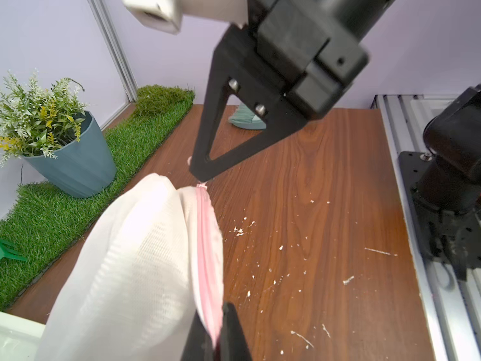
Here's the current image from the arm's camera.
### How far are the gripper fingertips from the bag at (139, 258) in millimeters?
~39mm

